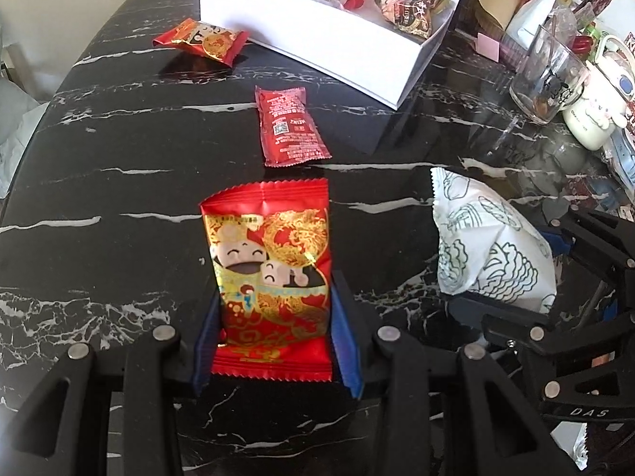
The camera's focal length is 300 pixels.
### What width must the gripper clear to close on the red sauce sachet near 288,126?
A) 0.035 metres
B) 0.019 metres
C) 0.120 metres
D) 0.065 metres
A

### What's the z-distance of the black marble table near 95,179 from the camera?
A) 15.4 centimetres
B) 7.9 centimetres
A

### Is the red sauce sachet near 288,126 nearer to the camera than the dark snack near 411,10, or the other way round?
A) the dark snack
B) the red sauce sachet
B

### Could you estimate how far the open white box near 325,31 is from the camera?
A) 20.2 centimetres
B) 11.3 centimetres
A

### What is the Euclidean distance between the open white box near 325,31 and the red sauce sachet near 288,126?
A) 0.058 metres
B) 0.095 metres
B

